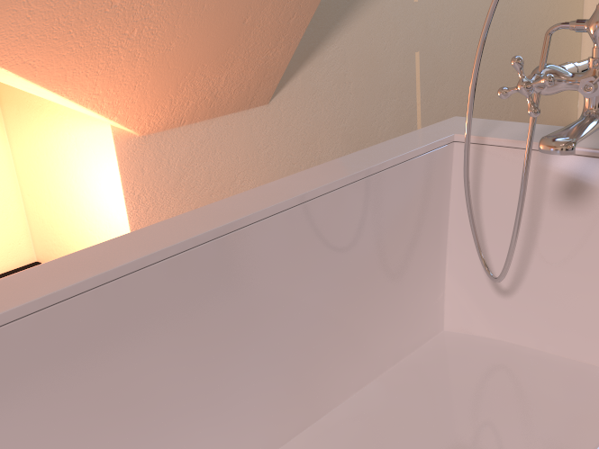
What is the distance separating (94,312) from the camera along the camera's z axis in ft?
3.16

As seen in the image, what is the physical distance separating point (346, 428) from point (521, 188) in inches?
18.5

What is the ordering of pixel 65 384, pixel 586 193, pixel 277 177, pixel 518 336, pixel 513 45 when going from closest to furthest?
1. pixel 65 384
2. pixel 586 193
3. pixel 518 336
4. pixel 277 177
5. pixel 513 45

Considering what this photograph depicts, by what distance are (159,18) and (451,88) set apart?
1769mm

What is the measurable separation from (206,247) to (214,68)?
118cm

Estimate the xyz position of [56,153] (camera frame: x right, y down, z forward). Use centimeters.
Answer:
(-70, -20, 233)

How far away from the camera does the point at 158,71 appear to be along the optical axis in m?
2.00

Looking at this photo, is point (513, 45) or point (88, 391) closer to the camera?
point (88, 391)

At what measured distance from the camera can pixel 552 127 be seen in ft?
5.00

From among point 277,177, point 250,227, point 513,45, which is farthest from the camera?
point 513,45

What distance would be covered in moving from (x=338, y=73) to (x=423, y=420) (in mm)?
1714

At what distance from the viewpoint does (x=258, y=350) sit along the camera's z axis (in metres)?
1.20

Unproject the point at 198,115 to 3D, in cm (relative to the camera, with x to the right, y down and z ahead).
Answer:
(-29, -31, 230)

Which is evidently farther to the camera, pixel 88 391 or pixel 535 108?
pixel 535 108

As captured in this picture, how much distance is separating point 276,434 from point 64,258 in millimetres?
435

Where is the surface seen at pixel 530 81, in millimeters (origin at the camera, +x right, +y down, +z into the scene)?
(338, -210, 1156)

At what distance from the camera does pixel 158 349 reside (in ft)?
3.45

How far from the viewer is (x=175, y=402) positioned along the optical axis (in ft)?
3.58

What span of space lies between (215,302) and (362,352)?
37 centimetres

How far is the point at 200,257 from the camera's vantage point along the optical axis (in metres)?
1.08

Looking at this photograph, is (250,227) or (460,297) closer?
(250,227)

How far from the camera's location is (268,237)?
3.85ft

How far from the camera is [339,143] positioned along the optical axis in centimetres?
284
